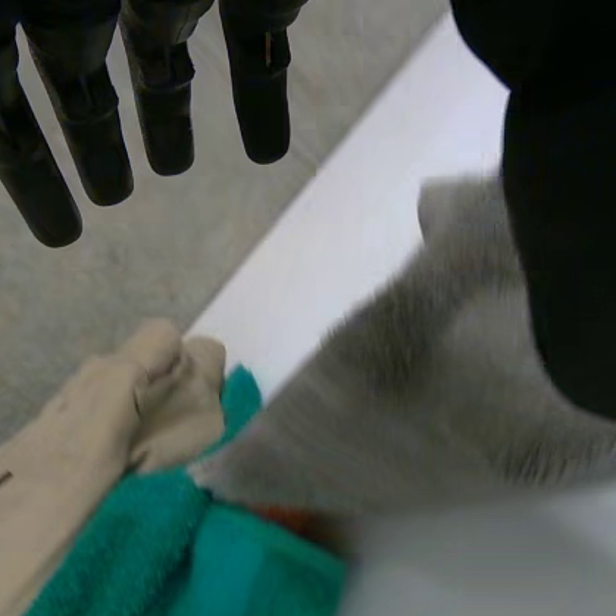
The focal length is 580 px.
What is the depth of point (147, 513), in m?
0.23
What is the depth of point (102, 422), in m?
0.28
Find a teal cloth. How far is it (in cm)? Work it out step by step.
Pixel: (178, 591)
Edge pixels: (47, 582), (341, 582)
Span in the image = 341 - 47 = 294 px
True span ≈ 10.3 cm
Depth = focal length * true span / span in the image = 580 * 10.3 / 294 = 20.3 cm
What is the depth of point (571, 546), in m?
0.16
